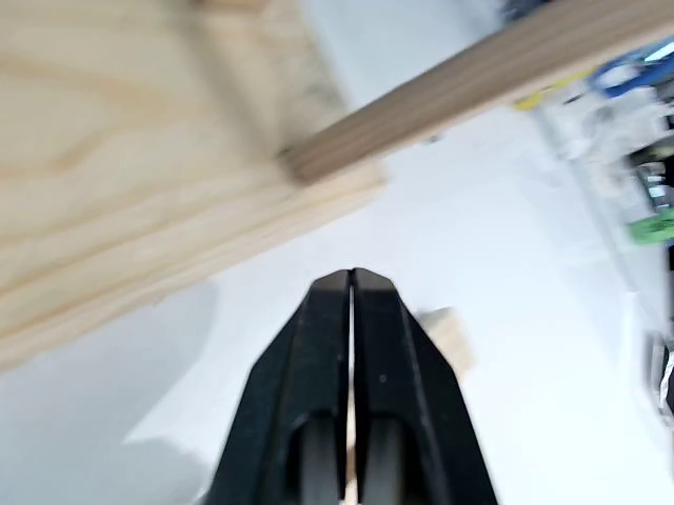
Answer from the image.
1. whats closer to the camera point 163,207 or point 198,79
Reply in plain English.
Looks like point 163,207.
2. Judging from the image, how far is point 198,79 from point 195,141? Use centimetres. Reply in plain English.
Approximately 3.3cm.
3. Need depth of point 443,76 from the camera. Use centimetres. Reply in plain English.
Estimated at 10.1cm.
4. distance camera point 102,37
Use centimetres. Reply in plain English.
Its depth is about 12.0cm.
